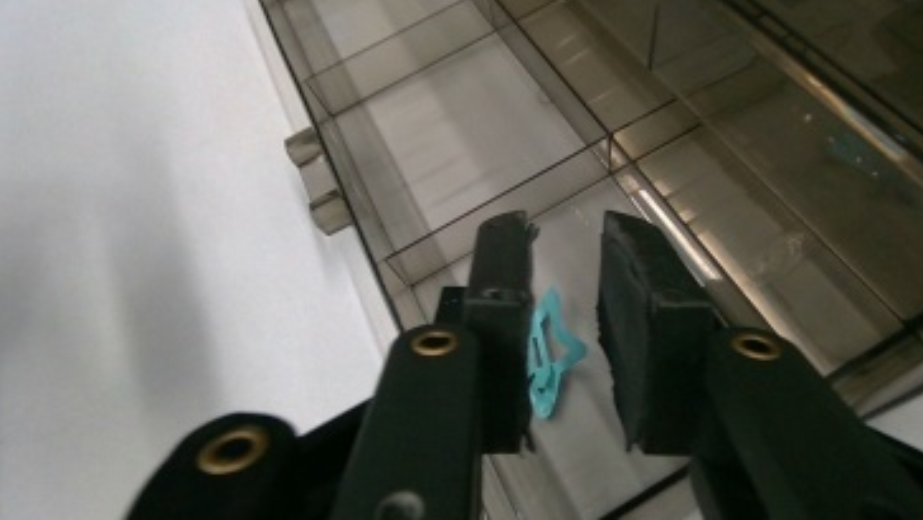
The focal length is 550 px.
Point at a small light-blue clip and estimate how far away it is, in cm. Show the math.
Location: (543, 371)
Edge pixels: (556, 292), (556, 402)
Size in the image = 402 − 292 = 110 px
True size ≈ 2.6 cm
Distance = focal length × true size ÷ size in the image = 550 × 2.6 ÷ 110 = 13.0 cm
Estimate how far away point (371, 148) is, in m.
0.18
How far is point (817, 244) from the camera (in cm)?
14.0
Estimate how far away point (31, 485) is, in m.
0.14
